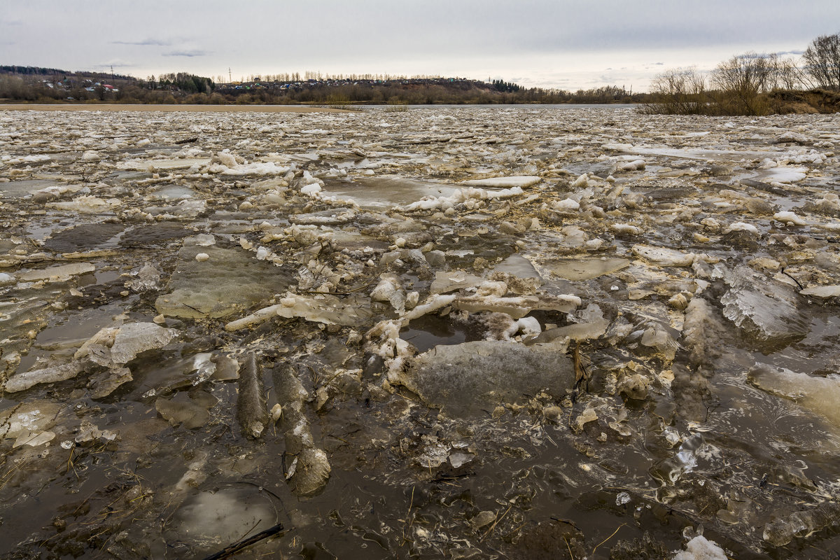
The photo places the frozen debris located at (486, 374) at a depth of 2.90 metres.
The distance from the camera to pixel (342, 435) is 2.59 metres.
The camera is separated from pixel (515, 467) by 2.43 metres.
